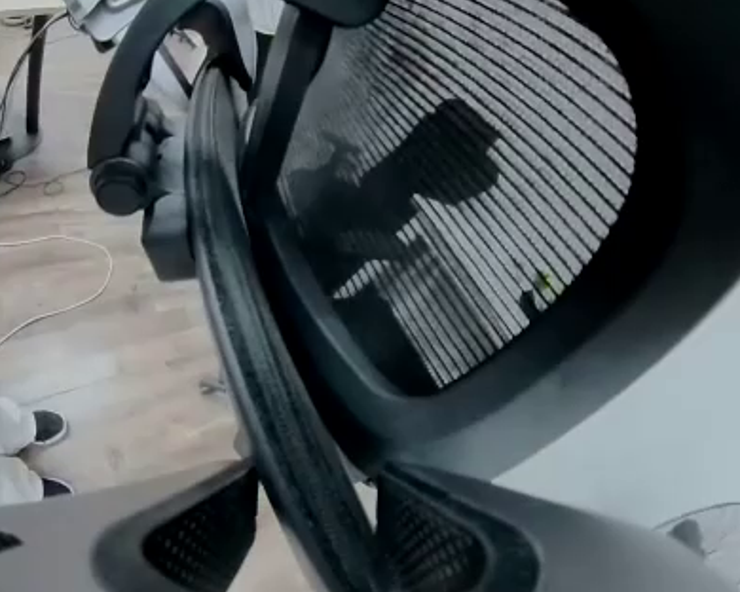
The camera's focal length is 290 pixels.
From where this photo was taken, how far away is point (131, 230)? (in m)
~0.945 m.
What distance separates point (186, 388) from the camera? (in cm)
~79.4 cm.
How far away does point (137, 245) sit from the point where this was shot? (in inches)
~36.6 in.
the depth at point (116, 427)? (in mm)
~576 mm.
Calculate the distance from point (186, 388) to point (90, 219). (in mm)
~840 mm.
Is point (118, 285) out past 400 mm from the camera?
Yes.
